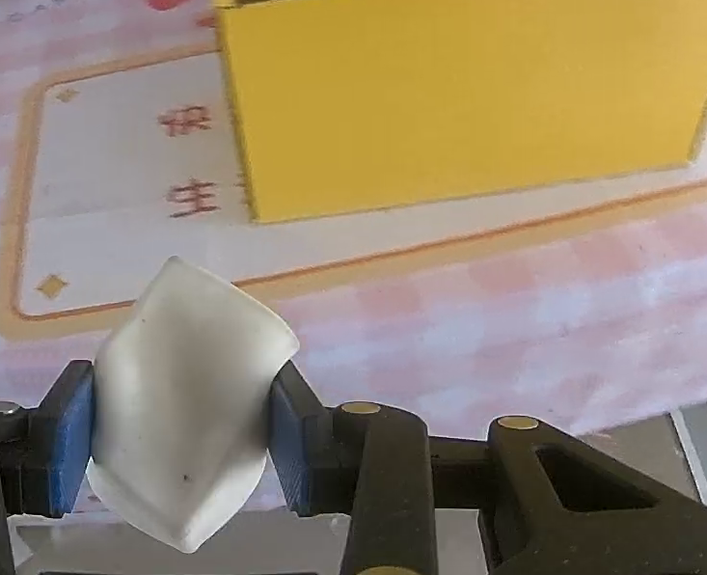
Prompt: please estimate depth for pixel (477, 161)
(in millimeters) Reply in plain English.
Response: Relative to the camera, pixel (477, 161) sits at a depth of 329 millimeters.

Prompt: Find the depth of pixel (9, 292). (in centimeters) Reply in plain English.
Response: Seen from the camera, pixel (9, 292) lies at a depth of 31.4 centimeters.

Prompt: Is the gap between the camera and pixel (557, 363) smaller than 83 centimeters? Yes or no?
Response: yes

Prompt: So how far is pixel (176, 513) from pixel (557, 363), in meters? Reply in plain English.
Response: The distance of pixel (176, 513) from pixel (557, 363) is about 0.268 meters.

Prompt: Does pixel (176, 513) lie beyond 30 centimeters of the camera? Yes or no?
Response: no

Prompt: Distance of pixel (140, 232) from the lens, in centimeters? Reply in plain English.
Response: From where the picture was taken, pixel (140, 232) is about 33.7 centimeters away.

